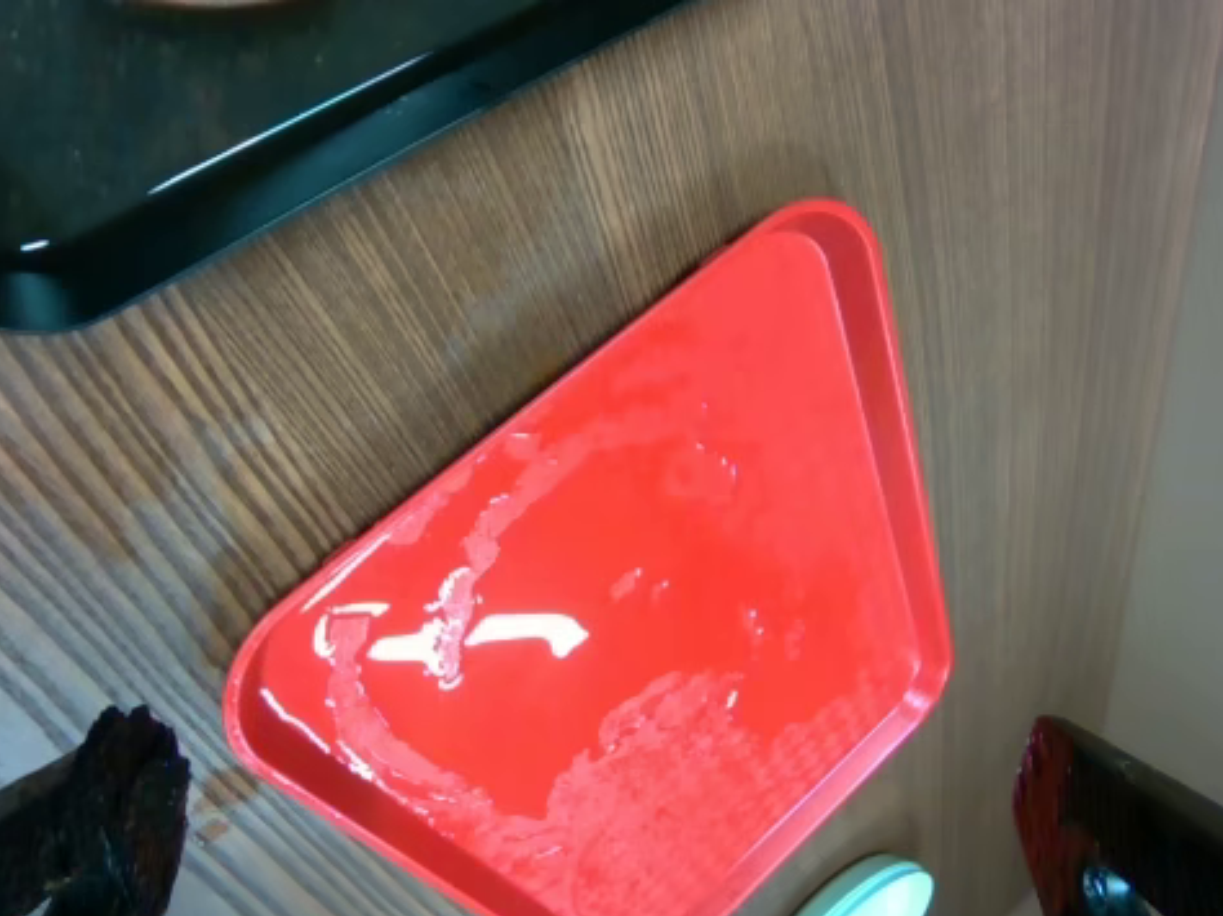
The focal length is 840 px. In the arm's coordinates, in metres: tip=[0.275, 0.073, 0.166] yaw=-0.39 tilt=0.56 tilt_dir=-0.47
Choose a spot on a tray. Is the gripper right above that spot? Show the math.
Tray: at (589, 679)
Going straight down, the gripper lands at: (247, 318)
Error right in the image: about 0.112 m
Error up in the image: about -0.188 m
Image right, in the arm's axes = (cos(yaw), sin(yaw)) = (cos(-0.39), sin(-0.39)) = (0.925, -0.380)
Image up, in the arm's axes = (-sin(yaw), cos(yaw)) = (0.380, 0.925)
Move = error right * image right + error up * image up = 0.112 * (0.925, -0.380) + (-0.188) * (0.380, 0.925) = (0.032, -0.216) m
Goal = tip + move = (0.275, 0.073) + (0.032, -0.216) = (0.307, -0.143) m
Distance to move = sqrt(0.032^2 + (-0.216)^2) = 0.218 m
Lined up (within 0.02 m)? 0.218 >= 0.02, so no
